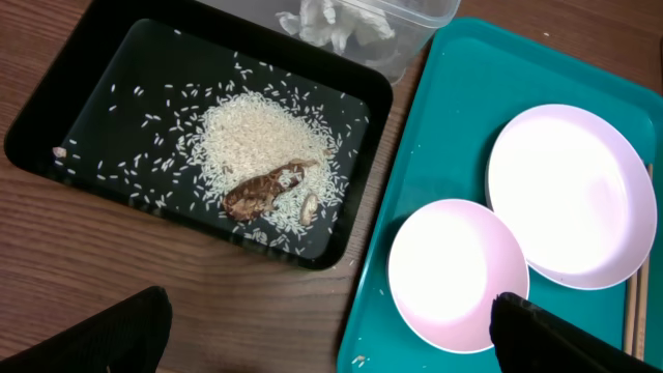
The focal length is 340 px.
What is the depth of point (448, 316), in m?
0.29
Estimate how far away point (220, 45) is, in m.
0.33
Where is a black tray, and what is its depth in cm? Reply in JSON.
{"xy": [150, 45], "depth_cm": 31.7}
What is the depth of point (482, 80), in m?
0.37
